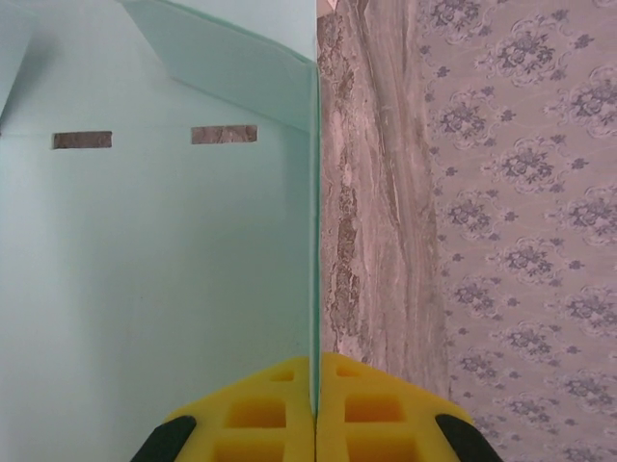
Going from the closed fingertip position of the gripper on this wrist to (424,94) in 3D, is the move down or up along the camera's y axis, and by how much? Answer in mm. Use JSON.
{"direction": "up", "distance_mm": 189}

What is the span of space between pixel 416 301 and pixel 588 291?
0.199m

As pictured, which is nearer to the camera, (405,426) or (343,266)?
(405,426)

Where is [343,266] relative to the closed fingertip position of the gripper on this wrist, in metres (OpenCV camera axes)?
(0.025, -0.009, 0.197)

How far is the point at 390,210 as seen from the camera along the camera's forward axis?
14.07 inches

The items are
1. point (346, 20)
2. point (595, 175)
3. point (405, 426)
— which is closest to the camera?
point (405, 426)

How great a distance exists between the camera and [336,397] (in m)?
0.070

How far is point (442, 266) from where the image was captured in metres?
0.513

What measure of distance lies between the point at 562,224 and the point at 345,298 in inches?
11.31

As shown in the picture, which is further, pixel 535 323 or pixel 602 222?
pixel 535 323

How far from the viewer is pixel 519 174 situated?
1.381 feet

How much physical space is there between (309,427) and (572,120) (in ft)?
1.433

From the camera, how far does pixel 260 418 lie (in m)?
0.073

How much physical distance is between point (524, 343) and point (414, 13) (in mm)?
425

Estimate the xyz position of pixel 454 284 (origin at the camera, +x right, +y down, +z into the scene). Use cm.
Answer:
(19.8, 7.3, 51.4)

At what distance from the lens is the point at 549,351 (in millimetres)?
477

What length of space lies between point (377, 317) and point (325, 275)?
3.88 inches

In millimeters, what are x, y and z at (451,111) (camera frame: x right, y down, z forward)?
(165, -140, 435)

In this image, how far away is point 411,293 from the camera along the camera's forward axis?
40.5 cm

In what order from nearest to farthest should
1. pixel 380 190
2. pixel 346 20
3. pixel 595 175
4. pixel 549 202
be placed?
pixel 346 20
pixel 380 190
pixel 595 175
pixel 549 202

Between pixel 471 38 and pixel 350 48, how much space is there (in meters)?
0.189

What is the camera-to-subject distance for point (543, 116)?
0.389 metres

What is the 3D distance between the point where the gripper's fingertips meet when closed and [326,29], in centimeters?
24.4

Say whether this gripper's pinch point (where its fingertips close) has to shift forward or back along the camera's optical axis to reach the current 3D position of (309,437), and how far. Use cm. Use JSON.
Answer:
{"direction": "back", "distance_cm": 3.4}

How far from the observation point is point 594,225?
40.0 cm

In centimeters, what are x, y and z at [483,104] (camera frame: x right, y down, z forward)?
(19.2, -14.1, 41.4)

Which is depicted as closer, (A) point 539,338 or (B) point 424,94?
(B) point 424,94
